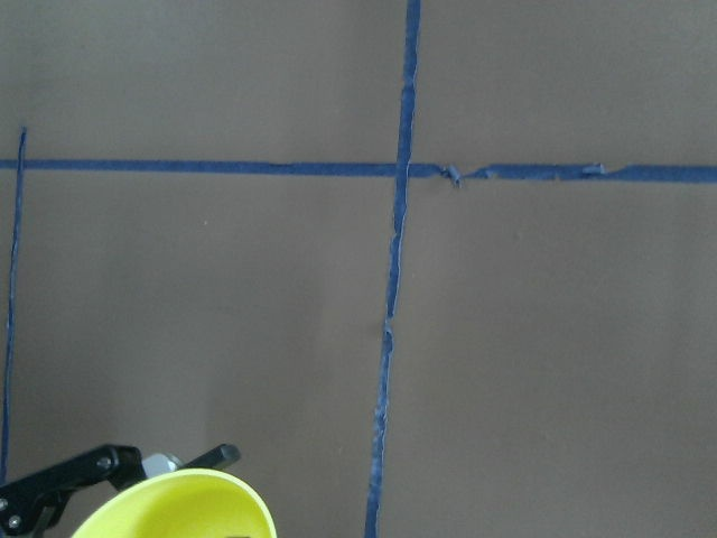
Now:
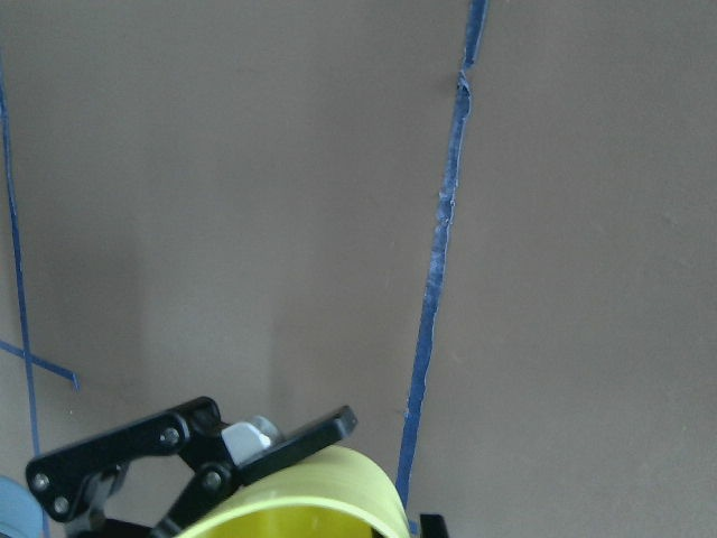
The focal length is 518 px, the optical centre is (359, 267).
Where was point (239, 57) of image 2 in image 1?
[218, 299]
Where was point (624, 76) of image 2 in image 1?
[497, 330]
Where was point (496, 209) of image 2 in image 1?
[419, 423]
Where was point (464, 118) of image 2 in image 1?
[389, 353]
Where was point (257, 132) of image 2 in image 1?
[230, 356]
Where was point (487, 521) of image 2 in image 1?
out of view
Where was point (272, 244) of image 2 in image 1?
[241, 448]
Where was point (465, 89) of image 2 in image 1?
[389, 332]
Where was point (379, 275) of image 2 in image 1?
[330, 476]
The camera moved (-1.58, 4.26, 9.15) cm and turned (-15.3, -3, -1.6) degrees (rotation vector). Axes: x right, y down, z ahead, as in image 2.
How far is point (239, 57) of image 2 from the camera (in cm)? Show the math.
In image 1: (218, 299)
Lens distortion: small
Without the rotation = (218, 299) rotated by (15.3, 3, 1.6) degrees = (245, 156)
Disparity in y = 156 - 57 = 99 px
Pixels from centre = 156 - 267 = -111 px
Depth = (focal length * move down - pixels from centre * move ahead) / disparity = (518 * 4.26 - (-111) * 9.15) / 99 = (2206.68 - (-1015.65)) / 99 = 3222.33 / 99 = 32.5 cm
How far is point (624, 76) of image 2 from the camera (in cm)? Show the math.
In image 1: (497, 330)
Lens distortion: small
Without the rotation = (497, 330) rotated by (15.3, 3, 1.6) degrees = (527, 195)
Disparity in y = 195 - 76 = 119 px
Pixels from centre = 195 - 267 = -72 px
Depth = (focal length * move down - pixels from centre * move ahead) / disparity = (518 * 4.26 - (-72) * 9.15) / 119 = (2206.68 - (-658.8)) / 119 = 2865.48 / 119 = 24.1 cm
